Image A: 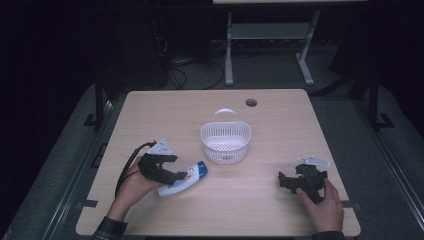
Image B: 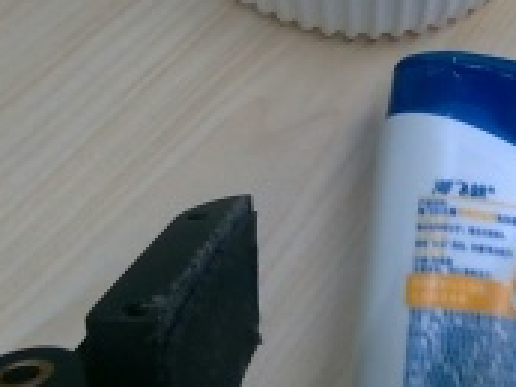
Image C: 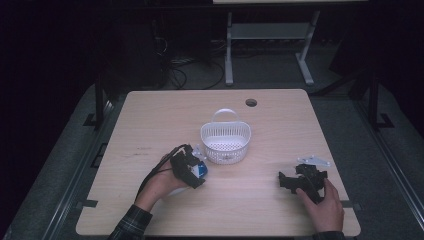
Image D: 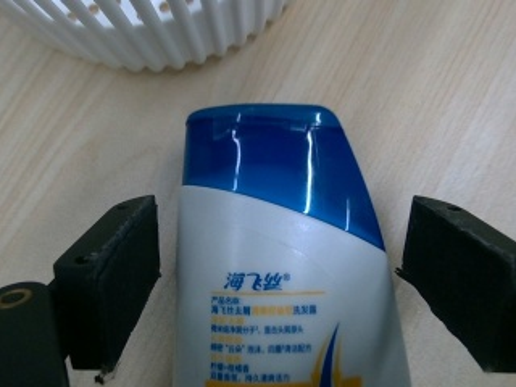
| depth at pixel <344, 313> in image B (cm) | 17.1 |
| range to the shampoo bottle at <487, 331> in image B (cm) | 12.9 |
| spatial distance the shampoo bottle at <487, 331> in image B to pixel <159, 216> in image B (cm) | 10.0 |
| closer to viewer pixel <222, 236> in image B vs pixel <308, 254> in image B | pixel <222, 236> in image B |
